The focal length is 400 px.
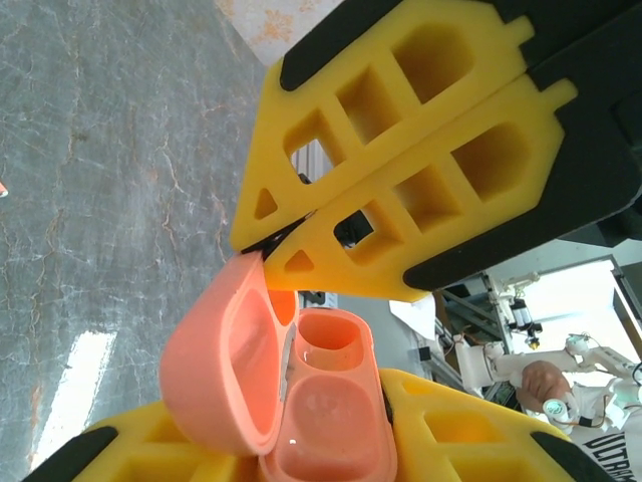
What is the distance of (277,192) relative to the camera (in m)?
0.075

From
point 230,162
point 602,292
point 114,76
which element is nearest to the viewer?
point 114,76

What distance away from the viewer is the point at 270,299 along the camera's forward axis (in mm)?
83

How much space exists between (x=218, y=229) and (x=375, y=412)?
0.352m

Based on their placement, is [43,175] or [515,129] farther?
[43,175]

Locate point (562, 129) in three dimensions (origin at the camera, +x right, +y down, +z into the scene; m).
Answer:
(0.038, -0.017, 0.060)

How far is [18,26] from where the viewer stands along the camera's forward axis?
27.6 cm

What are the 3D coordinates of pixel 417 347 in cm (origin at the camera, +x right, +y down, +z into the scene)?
(22.9, 23.8, 88.5)

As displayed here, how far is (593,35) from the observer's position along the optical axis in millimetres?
55

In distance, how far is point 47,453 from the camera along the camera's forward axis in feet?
0.702

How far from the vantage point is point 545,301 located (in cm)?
354.8

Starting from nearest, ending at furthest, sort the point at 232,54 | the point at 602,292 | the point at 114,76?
the point at 114,76 < the point at 232,54 < the point at 602,292

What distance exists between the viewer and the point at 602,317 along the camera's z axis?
337.9 centimetres

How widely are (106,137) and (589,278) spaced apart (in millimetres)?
4028

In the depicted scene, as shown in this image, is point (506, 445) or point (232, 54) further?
point (232, 54)

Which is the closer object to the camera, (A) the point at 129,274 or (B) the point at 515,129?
(B) the point at 515,129

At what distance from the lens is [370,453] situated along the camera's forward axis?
6.3 cm

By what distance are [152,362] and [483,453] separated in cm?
27.9

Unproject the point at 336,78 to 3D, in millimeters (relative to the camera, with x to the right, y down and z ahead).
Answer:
(3, -28, 67)

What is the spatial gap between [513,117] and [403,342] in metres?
0.796

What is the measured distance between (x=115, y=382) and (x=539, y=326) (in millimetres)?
3930

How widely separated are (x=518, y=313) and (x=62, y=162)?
12.644 feet

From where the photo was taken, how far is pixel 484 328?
3.518 meters
